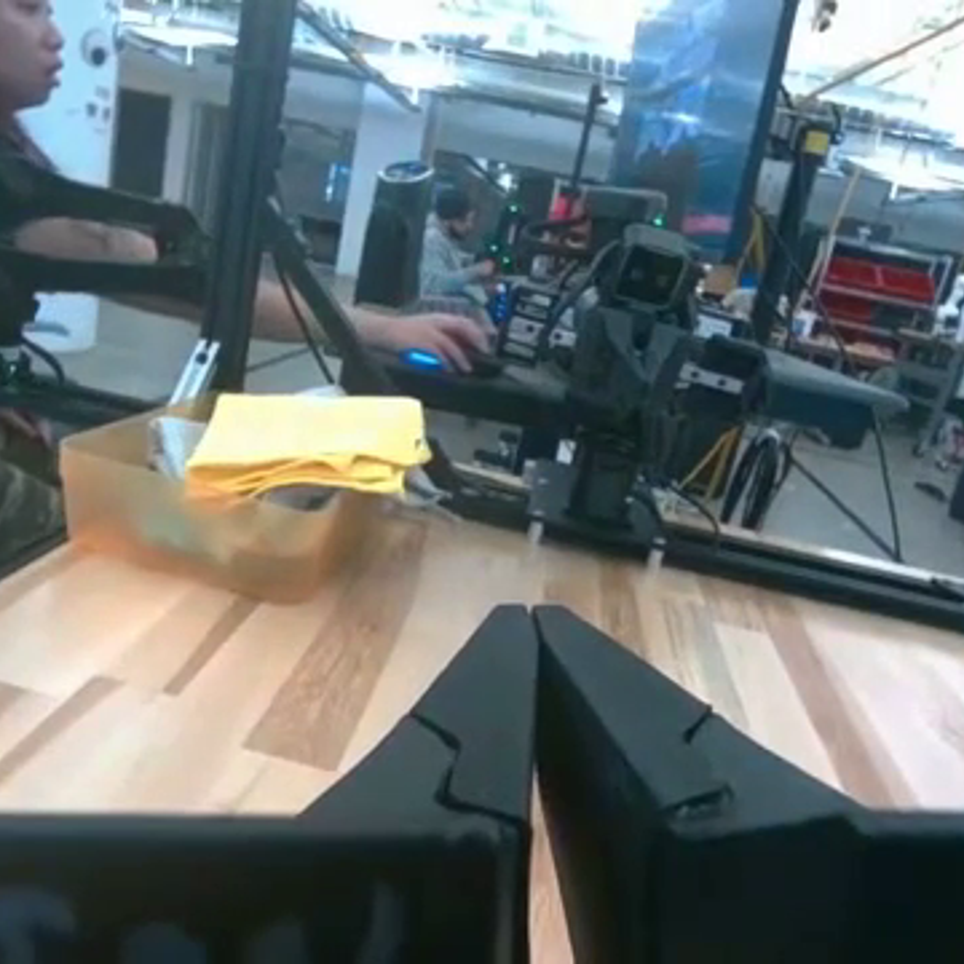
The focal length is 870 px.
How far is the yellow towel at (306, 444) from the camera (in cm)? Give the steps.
Actual size ≈ 14.5 cm
Opposite edges: (199, 444), (427, 444)
Size in pixels = 427 - 199 = 228 px
Depth = focal length * actual size / size in pixels = 870 * 14.5 / 228 = 55.3 cm
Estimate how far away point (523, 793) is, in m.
0.062
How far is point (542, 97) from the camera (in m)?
3.707
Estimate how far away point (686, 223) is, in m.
1.160
